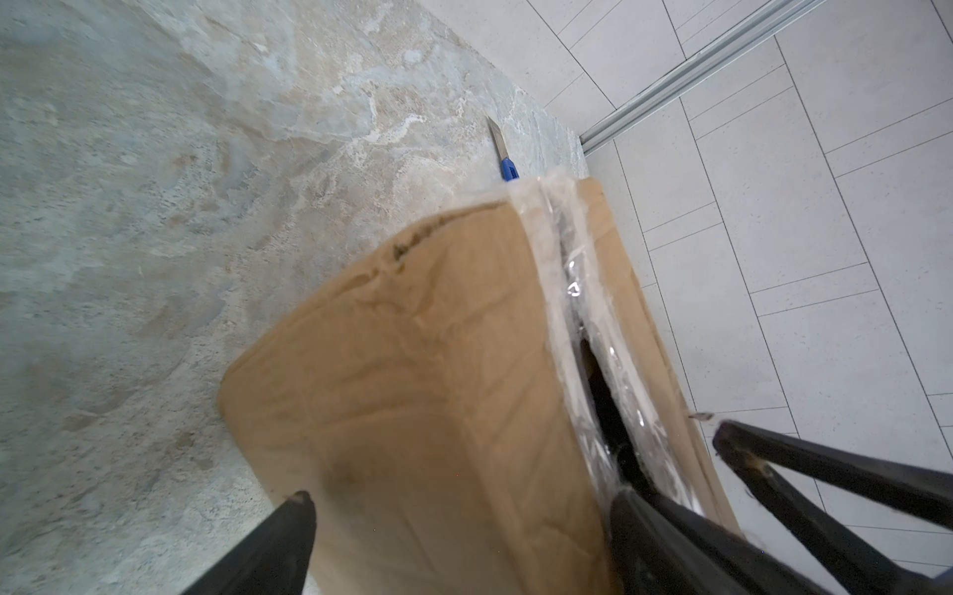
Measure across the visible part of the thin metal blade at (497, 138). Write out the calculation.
Actual span ≈ 5.3 cm
Endpoints: (492, 119), (504, 158)
Span in the image = √((504 - 492)² + (158 - 119)²) = 41 px
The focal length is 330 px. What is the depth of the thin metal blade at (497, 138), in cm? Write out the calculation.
Distance = focal length × actual span / span in the image = 330 × 5.3 / 41 = 42.7 cm
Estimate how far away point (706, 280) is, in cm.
59.4
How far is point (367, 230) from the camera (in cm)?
25.0
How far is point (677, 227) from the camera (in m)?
0.624
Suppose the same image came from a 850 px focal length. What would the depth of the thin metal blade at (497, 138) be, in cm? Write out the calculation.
Distance = focal length × actual span / span in the image = 850 × 5.3 / 41 = 109.9 cm
